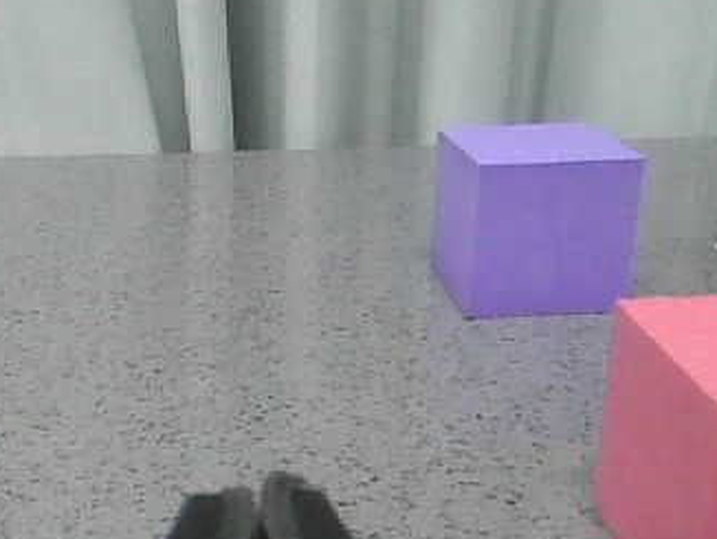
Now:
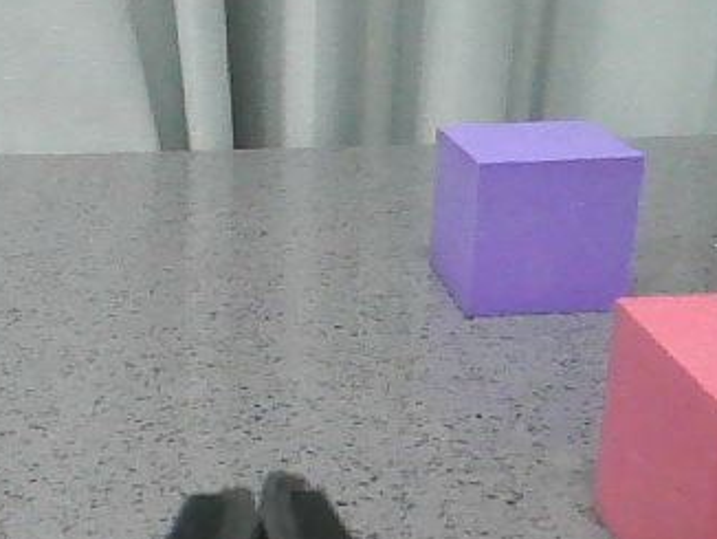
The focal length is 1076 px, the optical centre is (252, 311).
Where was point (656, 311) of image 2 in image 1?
[655, 312]
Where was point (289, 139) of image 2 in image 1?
[290, 141]
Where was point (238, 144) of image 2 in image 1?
[239, 145]
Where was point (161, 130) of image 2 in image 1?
[162, 132]
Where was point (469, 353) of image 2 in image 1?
[469, 354]
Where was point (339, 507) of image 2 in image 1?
[340, 507]
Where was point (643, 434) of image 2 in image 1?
[642, 435]
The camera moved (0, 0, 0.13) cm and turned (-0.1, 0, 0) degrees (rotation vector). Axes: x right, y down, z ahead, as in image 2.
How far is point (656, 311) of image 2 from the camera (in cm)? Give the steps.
Same point in image 1: (655, 312)
Lens distortion: small
With the camera's turn undone = (655, 312) rotated by (0.1, 0, 0) degrees = (655, 310)
Shift in x = 655 - 656 = -1 px, too small to triangulate
Depth: about 25.6 cm
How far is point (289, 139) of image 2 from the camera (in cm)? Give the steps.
Same point in image 1: (290, 141)
Lens distortion: small
With the camera's turn undone = (290, 141) rotated by (0.1, 0, 0) degrees = (290, 139)
Shift in x = 290 - 289 = 1 px, too small to triangulate
Depth: about 66.0 cm
